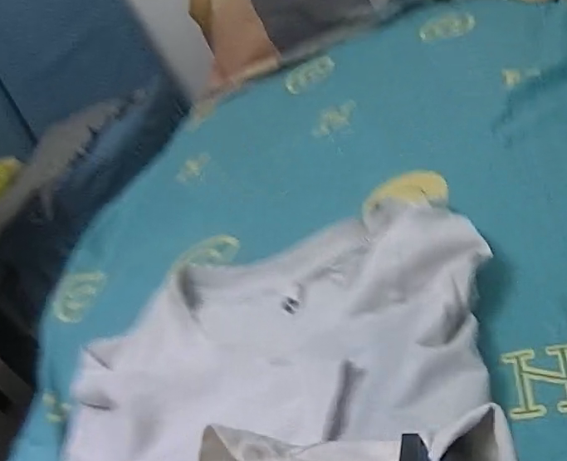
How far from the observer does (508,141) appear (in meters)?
0.477

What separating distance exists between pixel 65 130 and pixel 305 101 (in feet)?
2.428

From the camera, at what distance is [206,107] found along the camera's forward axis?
0.966 m

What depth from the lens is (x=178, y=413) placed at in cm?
40.0

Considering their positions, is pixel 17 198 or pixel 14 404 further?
pixel 14 404

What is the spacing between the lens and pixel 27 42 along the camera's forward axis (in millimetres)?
1332

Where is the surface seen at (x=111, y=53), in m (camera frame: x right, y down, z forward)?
(-0.403, -0.403, 1.341)

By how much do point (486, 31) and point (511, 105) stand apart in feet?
0.715

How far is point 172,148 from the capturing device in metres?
0.892

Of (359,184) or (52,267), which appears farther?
(52,267)

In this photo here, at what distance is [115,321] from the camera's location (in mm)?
587

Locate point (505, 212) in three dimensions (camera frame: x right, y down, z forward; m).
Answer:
(0.152, -0.014, 0.407)

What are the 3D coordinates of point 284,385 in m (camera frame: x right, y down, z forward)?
(-0.001, 0.087, 0.345)

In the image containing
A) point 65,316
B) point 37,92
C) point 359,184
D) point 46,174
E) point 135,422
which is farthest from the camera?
point 37,92

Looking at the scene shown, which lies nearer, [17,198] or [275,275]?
[275,275]

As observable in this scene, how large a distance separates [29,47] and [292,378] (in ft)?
4.203

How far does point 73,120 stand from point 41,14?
0.273m

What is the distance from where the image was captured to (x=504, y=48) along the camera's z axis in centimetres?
63.2

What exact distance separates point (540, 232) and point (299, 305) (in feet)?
0.551

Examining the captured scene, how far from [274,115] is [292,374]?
0.486 metres

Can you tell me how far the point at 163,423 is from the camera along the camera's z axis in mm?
401

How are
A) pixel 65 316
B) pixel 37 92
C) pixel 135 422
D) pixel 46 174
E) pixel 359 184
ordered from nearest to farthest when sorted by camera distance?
1. pixel 135 422
2. pixel 359 184
3. pixel 65 316
4. pixel 46 174
5. pixel 37 92

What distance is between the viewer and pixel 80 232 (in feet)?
3.722
